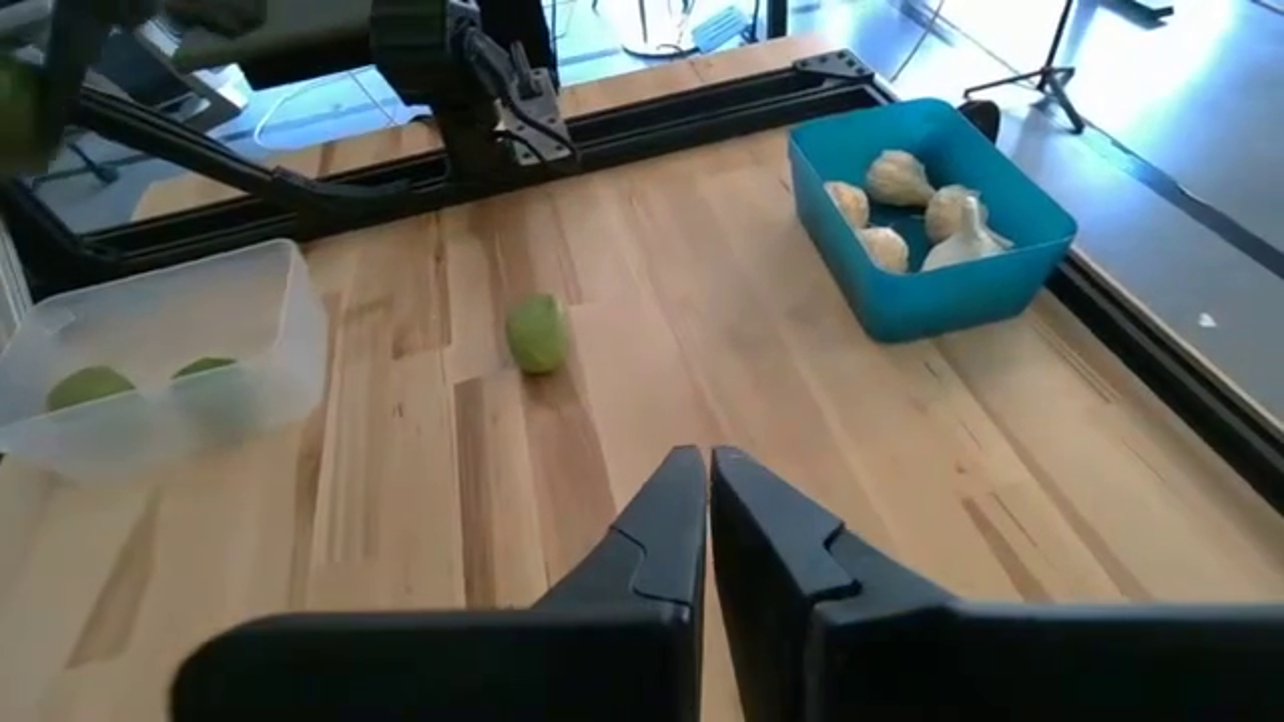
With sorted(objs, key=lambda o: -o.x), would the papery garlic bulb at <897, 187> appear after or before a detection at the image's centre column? Before
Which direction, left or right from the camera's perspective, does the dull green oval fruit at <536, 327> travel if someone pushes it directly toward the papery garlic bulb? Right
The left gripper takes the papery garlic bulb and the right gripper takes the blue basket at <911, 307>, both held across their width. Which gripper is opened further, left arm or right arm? Right arm
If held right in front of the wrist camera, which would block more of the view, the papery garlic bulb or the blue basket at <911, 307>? The blue basket
